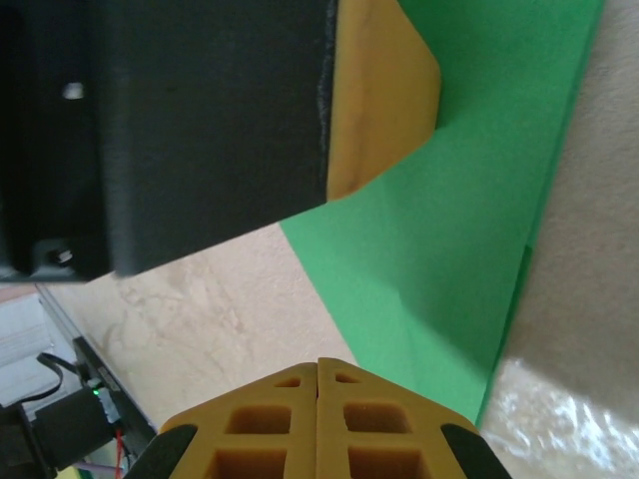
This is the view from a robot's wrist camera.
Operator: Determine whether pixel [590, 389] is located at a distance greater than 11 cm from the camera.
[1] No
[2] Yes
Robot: 1
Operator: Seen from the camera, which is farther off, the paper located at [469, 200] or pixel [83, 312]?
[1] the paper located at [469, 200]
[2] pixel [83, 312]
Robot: 2
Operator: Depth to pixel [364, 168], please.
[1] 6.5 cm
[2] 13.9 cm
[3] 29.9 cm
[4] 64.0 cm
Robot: 1
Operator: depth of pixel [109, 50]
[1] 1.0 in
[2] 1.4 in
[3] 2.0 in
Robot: 3
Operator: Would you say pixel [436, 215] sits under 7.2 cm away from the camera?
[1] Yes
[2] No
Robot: 2
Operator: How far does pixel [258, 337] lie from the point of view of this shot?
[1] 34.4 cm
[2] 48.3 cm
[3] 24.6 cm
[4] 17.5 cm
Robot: 4
